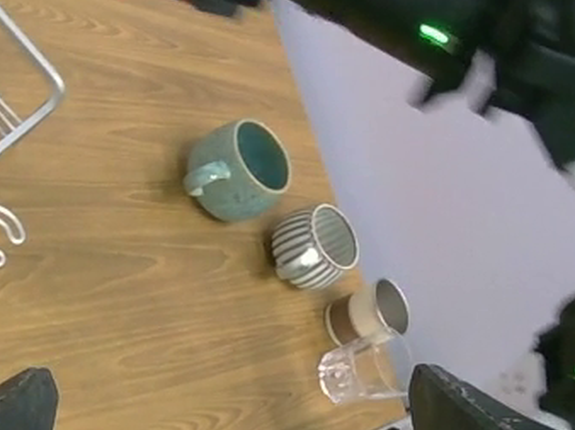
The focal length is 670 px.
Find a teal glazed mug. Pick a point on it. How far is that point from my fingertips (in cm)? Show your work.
Where the fingertips would meet: pixel (230, 381), depth ≈ 14.9 cm
Teal glazed mug: pixel (239, 169), depth ≈ 70.0 cm
Ahead = object depth − fingertip depth = 70.0 − 14.9 = 55.1 cm
Right of the fingertips ≈ 0.2 cm
Down from the fingertips ≈ -15.8 cm
Total distance = √(ahead² + right² + down²) = √(55.1² + 0.2² + (-15.8)²) = 57.3 cm
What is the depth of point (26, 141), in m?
0.61
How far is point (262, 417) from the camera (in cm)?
73.0
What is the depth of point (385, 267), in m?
1.02
